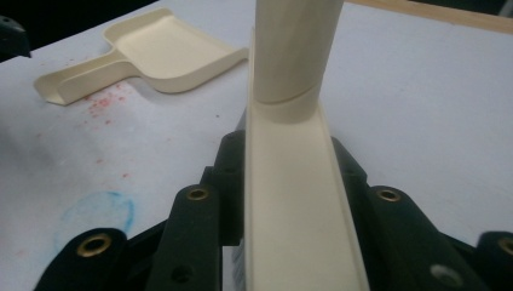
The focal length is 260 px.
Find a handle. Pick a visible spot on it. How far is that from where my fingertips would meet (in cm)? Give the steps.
Where the fingertips would meet: pixel (276, 160), depth ~ 11.2 cm
Handle: pixel (63, 86), depth ~ 24.0 cm
Forward = object depth - fingertip depth = 24.0 - 11.2 = 12.8 cm
Right of the fingertips ~ -18.6 cm
Down from the fingertips ~ -6.0 cm
Total distance = sqrt(forward**2 + right**2 + down**2) = sqrt(12.8**2 + (-18.6)**2 + (-6.0)**2) = 23.4 cm
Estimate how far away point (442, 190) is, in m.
0.161
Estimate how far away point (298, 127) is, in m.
0.093
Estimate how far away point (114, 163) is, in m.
0.197
